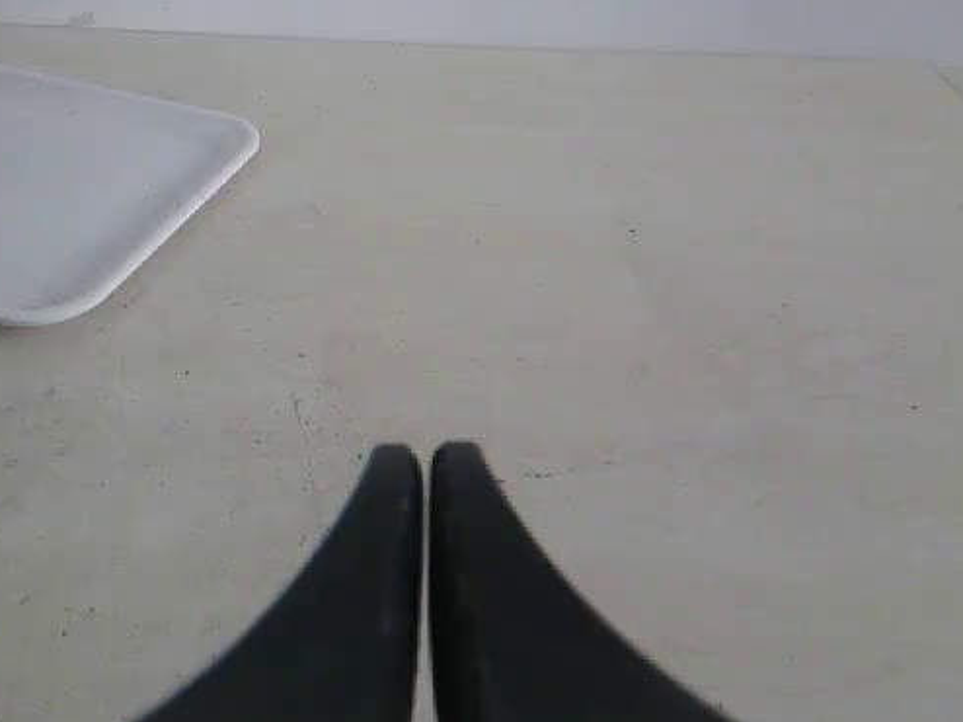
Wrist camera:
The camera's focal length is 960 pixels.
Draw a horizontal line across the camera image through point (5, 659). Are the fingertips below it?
No.

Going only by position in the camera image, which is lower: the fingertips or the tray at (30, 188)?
The fingertips are lower in the camera image.

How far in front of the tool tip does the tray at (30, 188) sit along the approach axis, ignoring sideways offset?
14.7 inches from the fingertips.

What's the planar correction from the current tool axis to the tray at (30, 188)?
Shift 7.9 inches to the left and 2.7 inches down.

